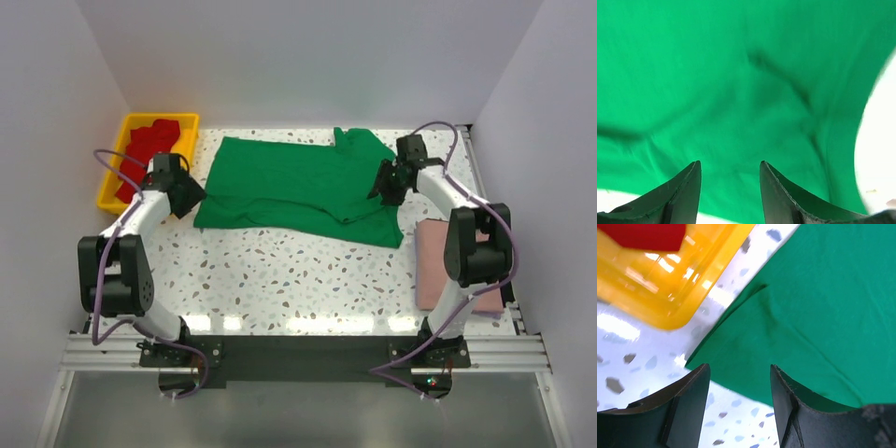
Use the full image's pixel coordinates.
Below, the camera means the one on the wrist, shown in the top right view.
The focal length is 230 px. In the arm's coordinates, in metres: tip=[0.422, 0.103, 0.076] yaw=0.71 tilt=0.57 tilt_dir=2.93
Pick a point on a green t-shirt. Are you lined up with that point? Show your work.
Green t-shirt: pixel (715, 83)
Where the gripper would land: (755, 132)
Gap right in the picture ≈ -0.036 m
Gap up in the picture ≈ 0.041 m
Picture right, in the arm's axes = (cos(yaw), sin(yaw)) = (cos(0.71), sin(0.71)) = (0.758, 0.652)
Picture up, in the arm's axes = (-sin(yaw), cos(yaw)) = (-0.652, 0.758)
Move = gap right × picture right + gap up × picture up = -0.036 × (0.758, 0.652) + 0.041 × (-0.652, 0.758) = (-0.054, 0.008) m
Target = tip + move = (0.422, 0.103) + (-0.054, 0.008) = (0.368, 0.111) m
Length of the move = √((-0.054)² + 0.008²) = 0.055 m
Lined up (within 0.02 m)? 0.055 ≥ 0.02, so no
